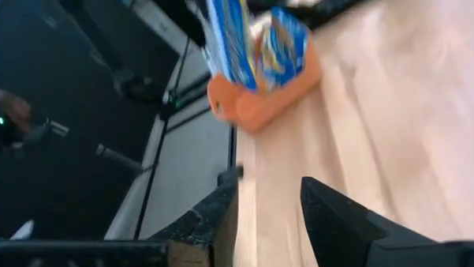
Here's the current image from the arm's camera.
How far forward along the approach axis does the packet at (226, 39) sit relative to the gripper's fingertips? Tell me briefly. About 197 millimeters.
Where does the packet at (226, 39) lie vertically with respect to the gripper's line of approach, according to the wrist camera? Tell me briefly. Nudge it 65 millimeters up.
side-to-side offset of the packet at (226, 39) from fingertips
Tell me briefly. Estimate: 29 millimeters left.
